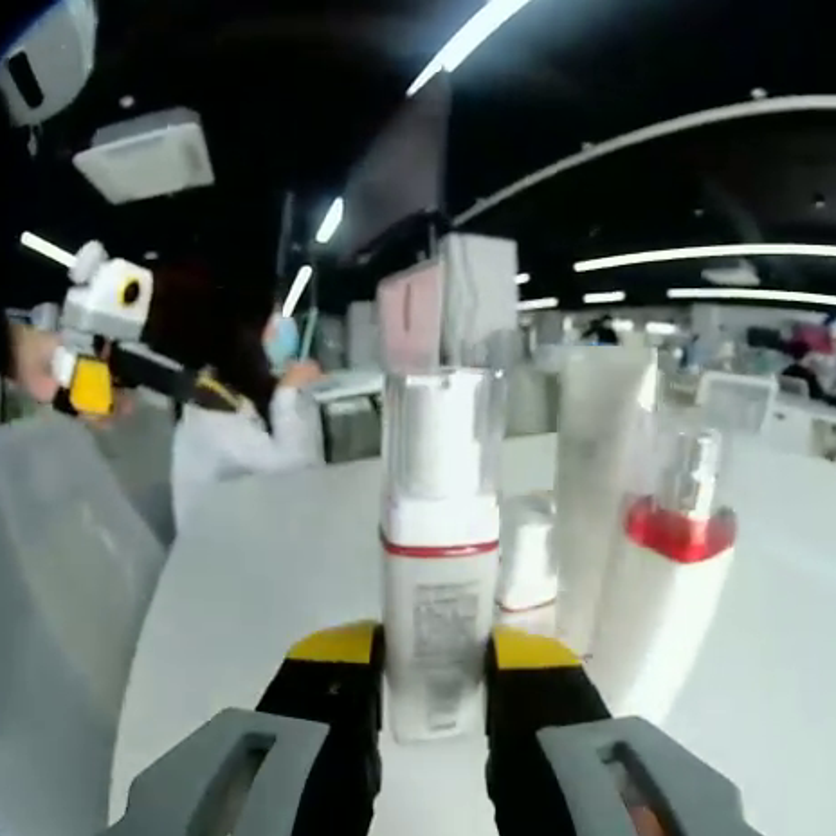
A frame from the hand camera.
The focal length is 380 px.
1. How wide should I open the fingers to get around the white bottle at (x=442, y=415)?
2.7 centimeters.
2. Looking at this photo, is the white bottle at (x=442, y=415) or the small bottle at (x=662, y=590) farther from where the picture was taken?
The small bottle.
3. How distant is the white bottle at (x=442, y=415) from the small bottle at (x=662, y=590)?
10.0 centimeters.
